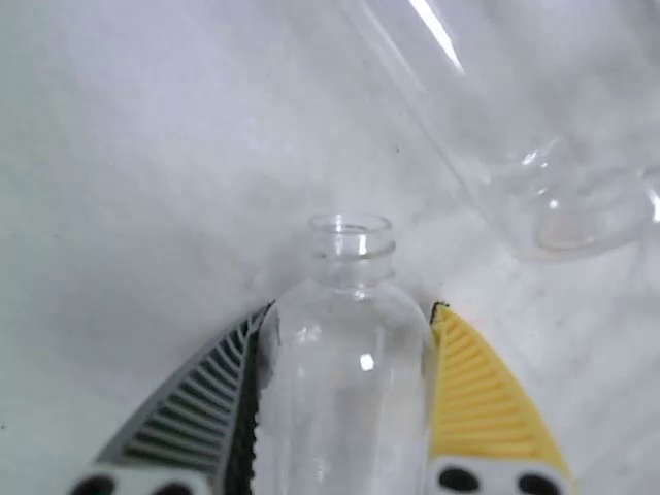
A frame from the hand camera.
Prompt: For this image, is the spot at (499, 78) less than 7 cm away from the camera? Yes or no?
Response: no

